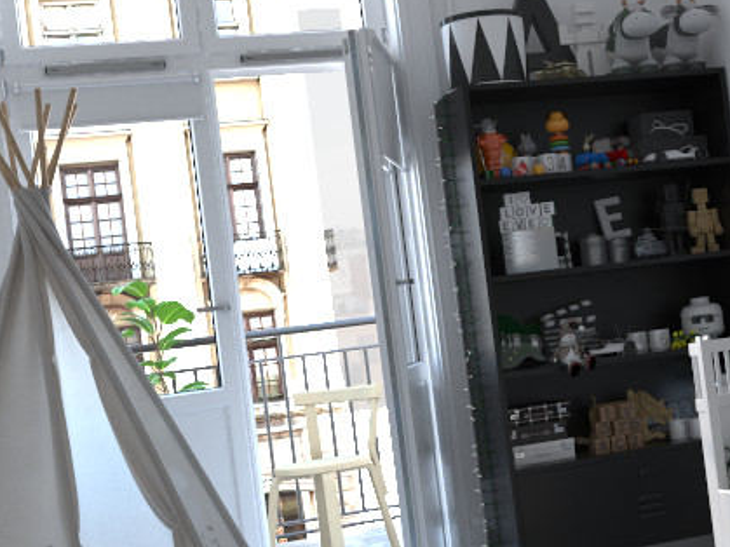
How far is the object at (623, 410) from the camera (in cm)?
517.8
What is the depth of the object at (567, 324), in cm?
516.6
